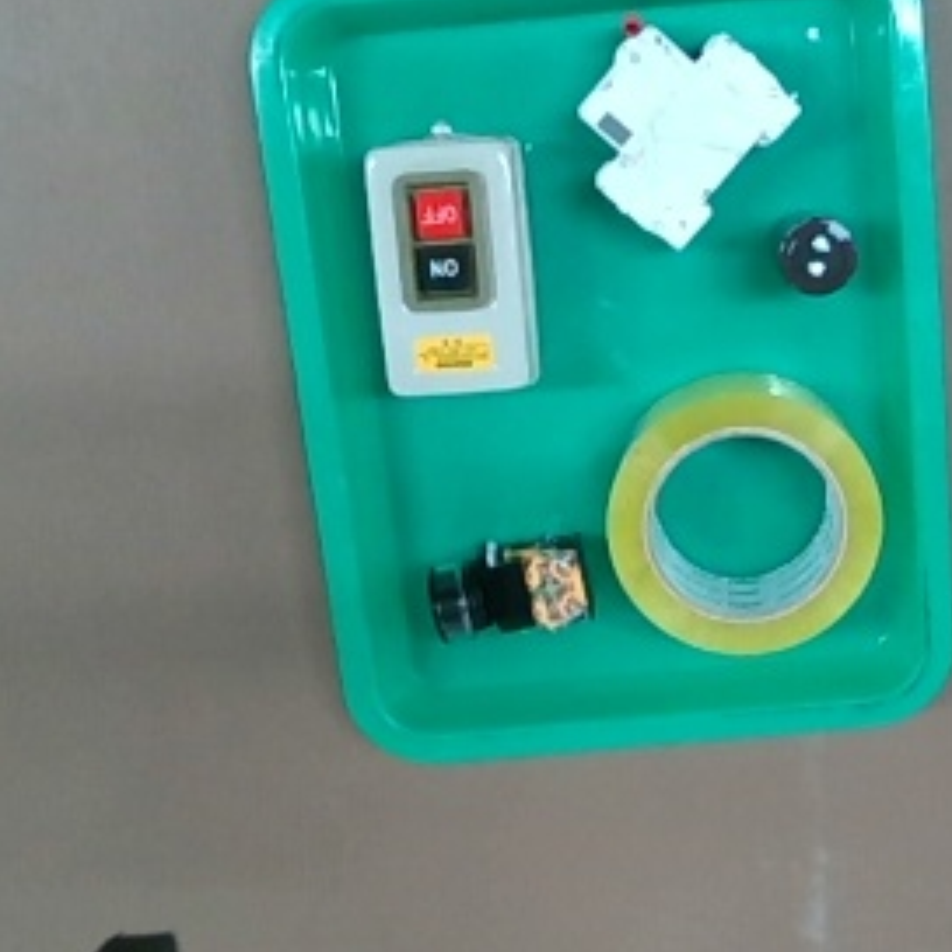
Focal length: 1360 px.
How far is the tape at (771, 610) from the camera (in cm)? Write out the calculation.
Physical span: about 11.4 cm
Edge pixels: (745, 376), (745, 652)
Span in pixels = 652 - 376 = 276 px
Distance = focal length * physical span / span in pixels = 1360 * 11.4 / 276 = 56.2 cm
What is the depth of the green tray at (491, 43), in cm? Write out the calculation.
Physical span: about 26.2 cm
Edge pixels: (299, 370), (940, 316)
Span in pixels = sqrt((940 - 299)^2 + (370 - 316)^2) = 643 px
Distance = focal length * physical span / span in pixels = 1360 * 26.2 / 643 = 55.4 cm
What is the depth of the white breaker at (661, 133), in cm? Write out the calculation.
Physical span: about 7.5 cm
Edge pixels: (609, 195), (737, 47)
Span in pixels = sqrt((737 - 609)^2 + (195 - 47)^2) = 196 px
Distance = focal length * physical span / span in pixels = 1360 * 7.5 / 196 = 52.0 cm
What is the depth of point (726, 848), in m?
0.634
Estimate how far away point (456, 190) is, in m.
0.517
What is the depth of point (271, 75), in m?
0.531
